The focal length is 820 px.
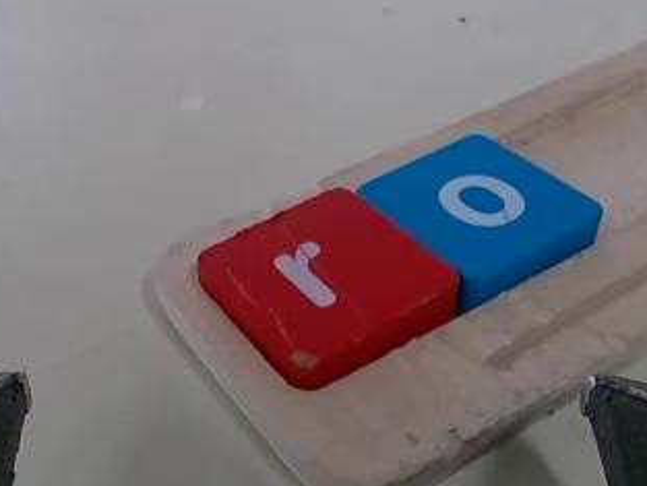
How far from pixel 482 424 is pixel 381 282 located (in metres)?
0.028

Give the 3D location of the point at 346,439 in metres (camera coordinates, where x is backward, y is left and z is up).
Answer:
(-0.110, -0.003, -0.027)

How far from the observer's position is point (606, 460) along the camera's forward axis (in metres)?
0.098

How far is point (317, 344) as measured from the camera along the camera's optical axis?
12.0cm

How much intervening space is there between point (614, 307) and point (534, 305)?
0.040 ft

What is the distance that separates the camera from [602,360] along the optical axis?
4.81 inches

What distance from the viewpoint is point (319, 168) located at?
0.163 m

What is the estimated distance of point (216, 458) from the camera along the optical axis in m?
0.111

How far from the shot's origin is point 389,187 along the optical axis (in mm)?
147

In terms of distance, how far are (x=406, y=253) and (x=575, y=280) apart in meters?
0.027

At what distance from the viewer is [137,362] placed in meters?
0.123

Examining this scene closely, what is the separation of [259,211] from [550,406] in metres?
0.062

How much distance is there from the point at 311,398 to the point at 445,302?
0.027 m

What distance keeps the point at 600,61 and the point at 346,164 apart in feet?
0.206

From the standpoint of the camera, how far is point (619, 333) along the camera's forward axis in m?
0.126

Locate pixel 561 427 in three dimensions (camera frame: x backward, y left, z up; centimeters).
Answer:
(-11.6, -3.3, -2.6)

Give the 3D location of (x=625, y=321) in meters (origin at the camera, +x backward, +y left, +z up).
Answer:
(-0.128, -0.045, -0.012)

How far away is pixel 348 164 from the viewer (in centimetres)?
16.4
